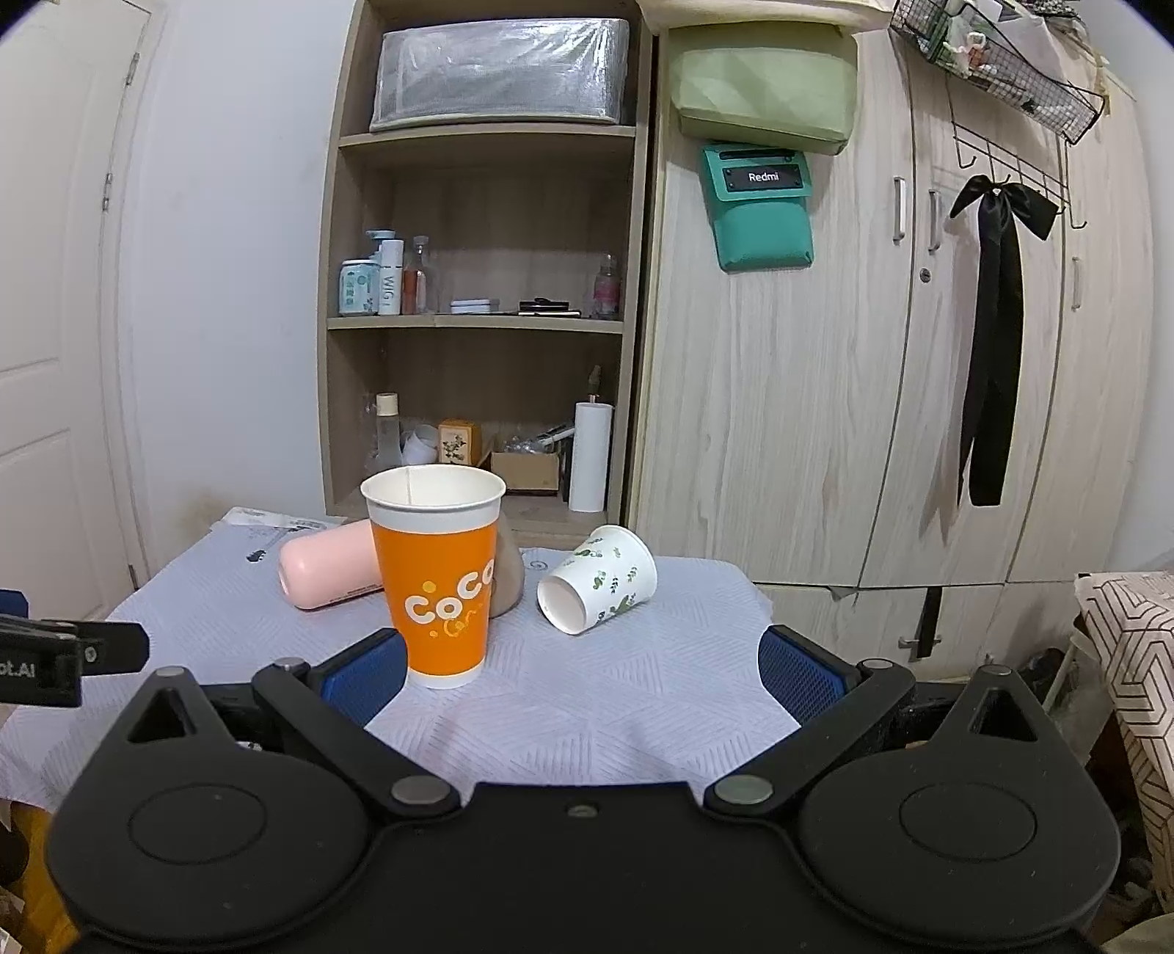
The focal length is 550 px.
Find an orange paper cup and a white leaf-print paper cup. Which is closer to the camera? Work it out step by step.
Orange paper cup: at (434, 514), depth ≈ 29.4 cm
White leaf-print paper cup: at (609, 574), depth ≈ 42.3 cm
Depths: 29.4 < 42.3
Closer to the camera: orange paper cup
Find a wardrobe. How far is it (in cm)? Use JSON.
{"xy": [800, 398], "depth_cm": 71.1}
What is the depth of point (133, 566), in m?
1.217
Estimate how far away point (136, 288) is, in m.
1.017
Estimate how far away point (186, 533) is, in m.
1.272
